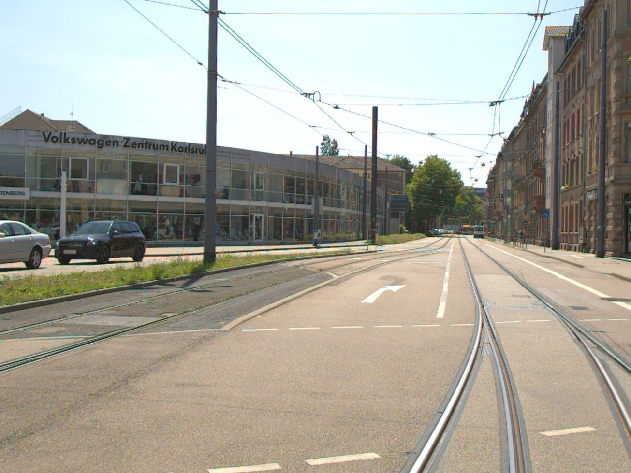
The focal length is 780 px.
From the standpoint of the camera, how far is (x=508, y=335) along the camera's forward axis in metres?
11.6

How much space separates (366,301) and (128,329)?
6040mm

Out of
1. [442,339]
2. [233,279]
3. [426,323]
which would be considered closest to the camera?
[442,339]

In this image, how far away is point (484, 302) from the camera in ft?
55.7

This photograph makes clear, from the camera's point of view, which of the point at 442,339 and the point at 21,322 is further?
the point at 21,322

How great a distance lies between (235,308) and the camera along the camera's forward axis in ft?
48.3

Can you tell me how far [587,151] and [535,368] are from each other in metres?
45.5

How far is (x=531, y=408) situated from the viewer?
270 inches

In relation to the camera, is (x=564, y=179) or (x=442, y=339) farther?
(x=564, y=179)

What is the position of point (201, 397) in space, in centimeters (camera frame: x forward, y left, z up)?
(698, 101, -136)

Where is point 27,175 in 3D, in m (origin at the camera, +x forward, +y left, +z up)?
(52.63, 19.02, 3.83)

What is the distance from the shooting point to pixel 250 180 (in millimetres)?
62755

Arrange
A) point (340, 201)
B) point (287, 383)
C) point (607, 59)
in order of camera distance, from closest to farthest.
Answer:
1. point (287, 383)
2. point (607, 59)
3. point (340, 201)

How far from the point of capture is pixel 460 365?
9044mm

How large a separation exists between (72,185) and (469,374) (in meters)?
53.6

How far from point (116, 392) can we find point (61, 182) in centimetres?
4848

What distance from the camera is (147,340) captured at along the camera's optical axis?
1025cm

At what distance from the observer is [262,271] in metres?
26.6

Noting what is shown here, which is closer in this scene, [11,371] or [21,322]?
[11,371]

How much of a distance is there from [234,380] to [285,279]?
50.3 feet

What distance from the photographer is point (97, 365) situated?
848cm

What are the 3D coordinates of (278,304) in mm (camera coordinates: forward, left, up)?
(14825, 692, -1228)

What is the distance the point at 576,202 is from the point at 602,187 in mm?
14714
